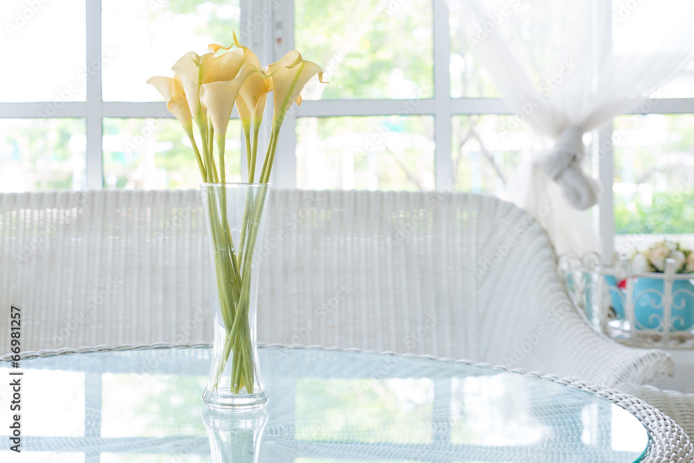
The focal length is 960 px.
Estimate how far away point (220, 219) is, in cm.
114.8
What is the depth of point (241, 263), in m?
1.159
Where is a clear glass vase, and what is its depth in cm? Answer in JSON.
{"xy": [235, 291], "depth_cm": 115.8}
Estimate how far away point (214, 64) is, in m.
1.114
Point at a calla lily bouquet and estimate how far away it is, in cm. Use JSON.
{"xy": [211, 119], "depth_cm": 114.6}
